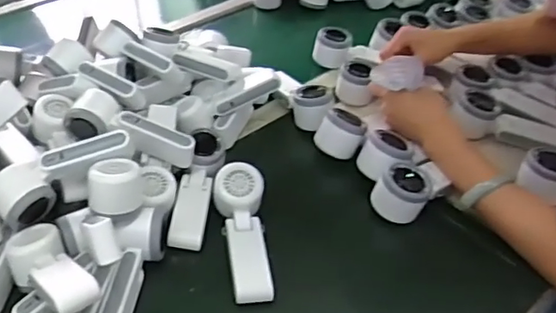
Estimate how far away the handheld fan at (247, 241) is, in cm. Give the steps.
Edges: (236, 161), (249, 303)
Actual size ≈ 16.2 cm
Size in the image = √((249 − 236)² + (303 − 161)²) = 143 px
Focal length ≈ 540 px
Distance = focal length × actual size / size in the image = 540 × 16.2 / 143 = 61.2 cm
